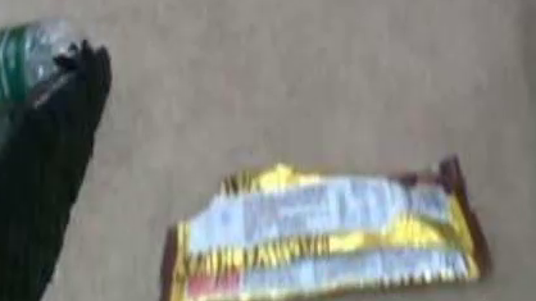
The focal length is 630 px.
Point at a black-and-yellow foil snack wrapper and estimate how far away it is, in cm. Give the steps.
Pixel: (323, 237)
Edges: (166, 247), (471, 212)
Size in the image = √((471 − 166)² + (247 − 212)²) = 307 px
Real size ≈ 20.4 cm
Depth = focal length × real size ÷ size in the image = 630 × 20.4 ÷ 307 = 41.9 cm
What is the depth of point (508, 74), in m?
0.51
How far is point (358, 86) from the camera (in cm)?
50.4
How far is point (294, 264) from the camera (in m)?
0.40
